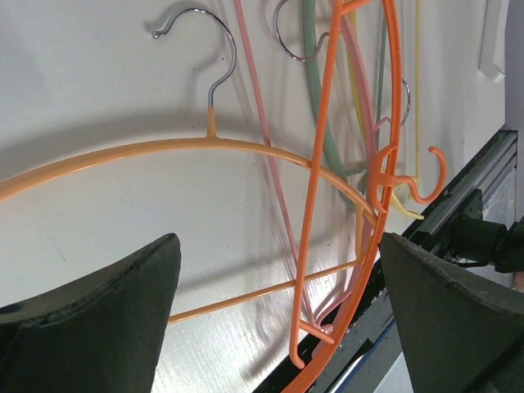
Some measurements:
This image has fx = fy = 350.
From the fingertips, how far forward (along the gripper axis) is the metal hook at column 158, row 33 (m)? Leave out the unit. 0.125
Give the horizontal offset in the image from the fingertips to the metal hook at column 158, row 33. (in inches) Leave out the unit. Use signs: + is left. 2.8
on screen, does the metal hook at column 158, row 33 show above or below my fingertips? above
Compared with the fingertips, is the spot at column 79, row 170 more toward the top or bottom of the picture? top
